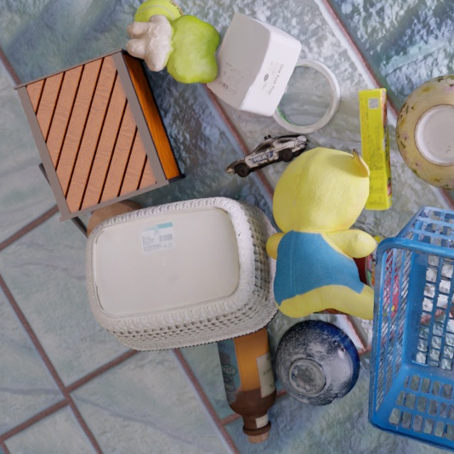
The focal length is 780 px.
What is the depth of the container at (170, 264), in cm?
98.2
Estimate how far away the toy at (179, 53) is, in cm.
96.4
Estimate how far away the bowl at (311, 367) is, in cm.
101.4
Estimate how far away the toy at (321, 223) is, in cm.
92.2
